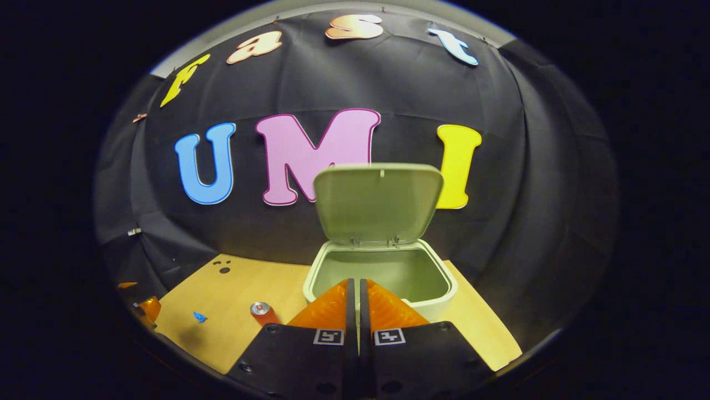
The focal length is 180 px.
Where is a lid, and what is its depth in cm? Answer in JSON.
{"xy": [375, 198], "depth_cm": 24.1}
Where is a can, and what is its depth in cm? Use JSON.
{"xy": [262, 311], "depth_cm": 30.5}
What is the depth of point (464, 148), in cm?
42.7
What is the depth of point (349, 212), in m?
0.262
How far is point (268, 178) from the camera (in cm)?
48.1
